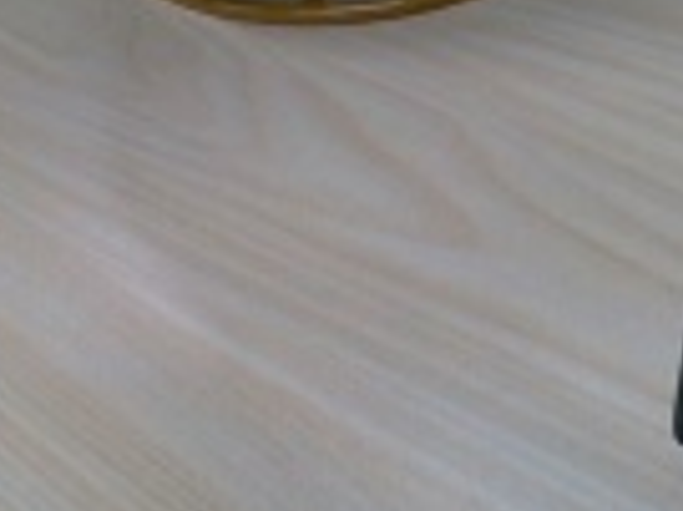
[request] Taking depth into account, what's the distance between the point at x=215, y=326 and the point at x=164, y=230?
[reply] 3.0 cm
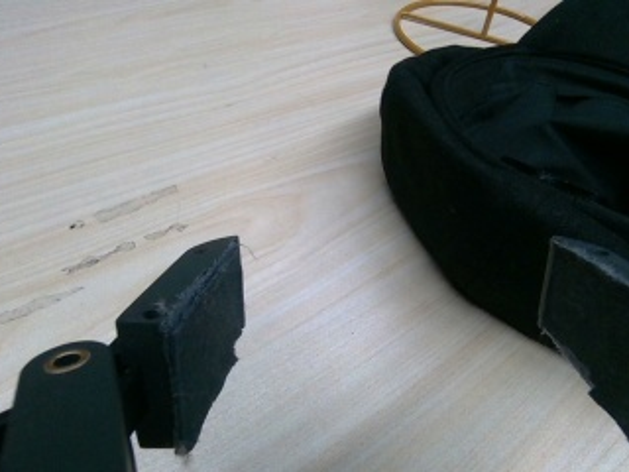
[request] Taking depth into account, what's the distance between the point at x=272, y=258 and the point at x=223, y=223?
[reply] 3.2 cm
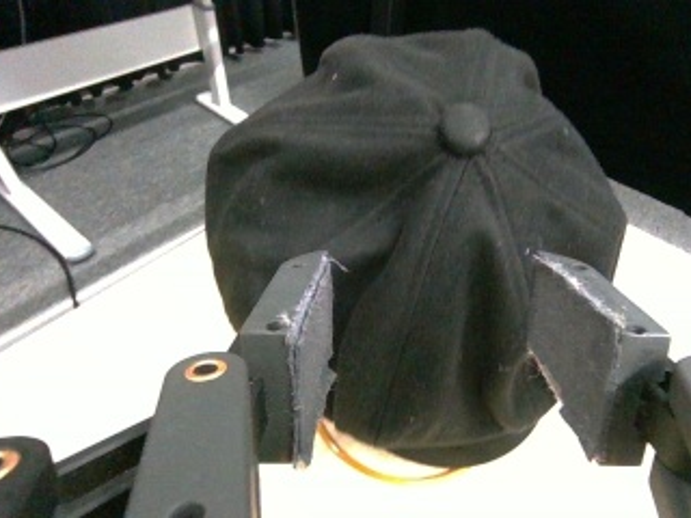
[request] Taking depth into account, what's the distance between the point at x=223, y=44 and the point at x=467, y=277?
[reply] 235.9 cm
